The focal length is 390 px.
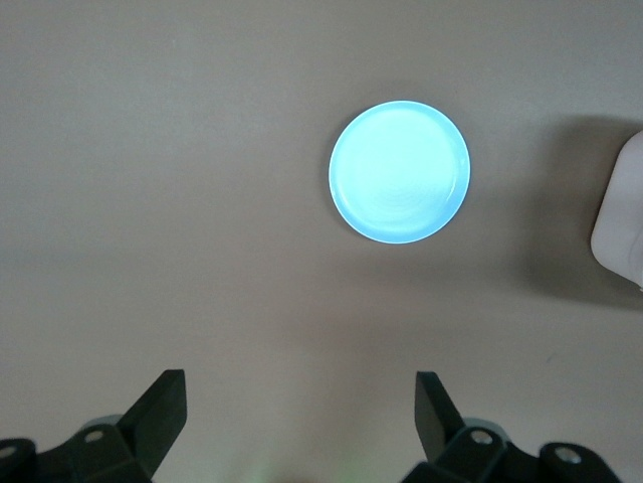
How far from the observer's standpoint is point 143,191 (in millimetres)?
538

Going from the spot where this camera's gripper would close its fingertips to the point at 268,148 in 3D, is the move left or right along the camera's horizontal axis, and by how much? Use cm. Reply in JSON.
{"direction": "left", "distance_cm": 6.5}

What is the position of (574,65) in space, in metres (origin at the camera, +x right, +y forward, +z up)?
(0.322, 0.498, 0.232)

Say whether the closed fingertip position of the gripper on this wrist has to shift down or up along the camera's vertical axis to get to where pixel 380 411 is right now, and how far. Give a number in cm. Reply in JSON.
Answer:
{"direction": "down", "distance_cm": 20.0}

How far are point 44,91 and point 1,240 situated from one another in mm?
224

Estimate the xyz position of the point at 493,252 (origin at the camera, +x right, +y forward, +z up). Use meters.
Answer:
(0.242, 0.556, -0.009)

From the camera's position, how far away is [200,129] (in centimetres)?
51.9

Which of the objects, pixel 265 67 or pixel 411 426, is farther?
pixel 411 426

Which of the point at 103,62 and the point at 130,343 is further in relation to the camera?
the point at 130,343

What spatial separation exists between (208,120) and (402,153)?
26.2cm

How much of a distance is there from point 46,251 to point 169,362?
9.47 inches

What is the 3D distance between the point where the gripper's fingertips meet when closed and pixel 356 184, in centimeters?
39.6

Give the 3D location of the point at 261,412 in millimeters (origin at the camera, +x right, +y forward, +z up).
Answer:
(-100, 619, -265)

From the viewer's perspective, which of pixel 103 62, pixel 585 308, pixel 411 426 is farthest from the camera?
pixel 411 426

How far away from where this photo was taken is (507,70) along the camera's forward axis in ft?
1.642

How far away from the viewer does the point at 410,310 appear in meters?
0.577

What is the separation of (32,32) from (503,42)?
0.600 metres

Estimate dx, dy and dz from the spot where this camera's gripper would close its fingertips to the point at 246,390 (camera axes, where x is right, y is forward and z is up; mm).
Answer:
(-112, 446, -165)

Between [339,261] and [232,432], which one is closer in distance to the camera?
[339,261]

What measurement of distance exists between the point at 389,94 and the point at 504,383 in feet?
1.535

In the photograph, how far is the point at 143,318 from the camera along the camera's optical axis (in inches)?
22.93

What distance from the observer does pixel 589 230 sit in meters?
0.547

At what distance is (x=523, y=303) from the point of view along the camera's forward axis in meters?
0.573

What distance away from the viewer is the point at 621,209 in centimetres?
48.2

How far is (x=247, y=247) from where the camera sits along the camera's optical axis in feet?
1.823

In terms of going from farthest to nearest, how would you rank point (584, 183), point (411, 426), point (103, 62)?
point (411, 426) → point (584, 183) → point (103, 62)

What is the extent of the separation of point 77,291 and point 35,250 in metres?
0.082
